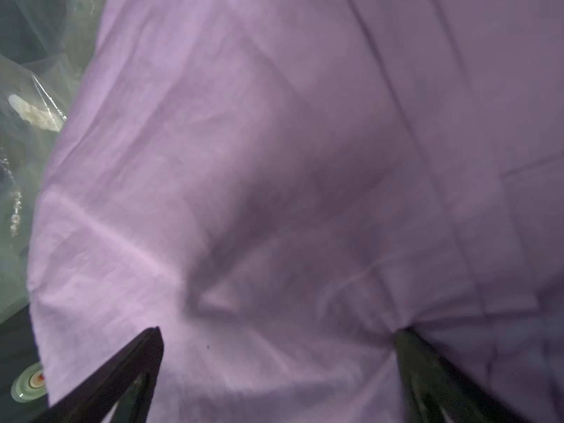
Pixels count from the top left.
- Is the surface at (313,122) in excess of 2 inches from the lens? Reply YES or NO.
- YES
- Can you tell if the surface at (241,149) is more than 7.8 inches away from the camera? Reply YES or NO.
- NO
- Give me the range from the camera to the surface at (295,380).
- 4.0 inches
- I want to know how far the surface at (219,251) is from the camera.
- 4.0 inches
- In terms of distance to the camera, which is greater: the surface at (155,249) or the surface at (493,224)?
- The surface at (155,249)
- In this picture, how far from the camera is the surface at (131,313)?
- 4.6 inches
